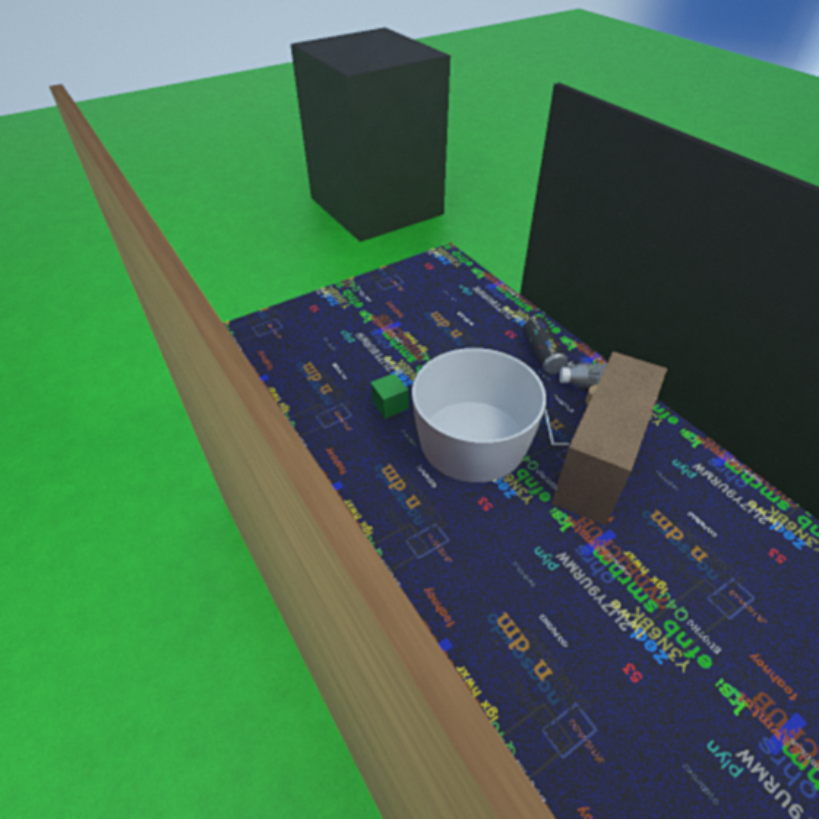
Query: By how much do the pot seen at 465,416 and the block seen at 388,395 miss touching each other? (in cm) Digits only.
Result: 3.8
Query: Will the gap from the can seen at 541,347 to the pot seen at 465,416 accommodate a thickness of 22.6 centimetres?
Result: No
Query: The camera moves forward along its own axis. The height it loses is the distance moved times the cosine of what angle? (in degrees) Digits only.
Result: 43
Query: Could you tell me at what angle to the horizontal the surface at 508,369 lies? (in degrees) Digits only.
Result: 85
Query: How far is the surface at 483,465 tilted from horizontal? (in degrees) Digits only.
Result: 82
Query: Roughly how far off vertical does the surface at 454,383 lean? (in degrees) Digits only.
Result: 8
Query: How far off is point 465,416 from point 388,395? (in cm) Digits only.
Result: 15.4
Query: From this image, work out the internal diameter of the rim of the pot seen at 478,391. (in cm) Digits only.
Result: 21.4
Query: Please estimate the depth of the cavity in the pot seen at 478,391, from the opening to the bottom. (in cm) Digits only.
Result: 12.1
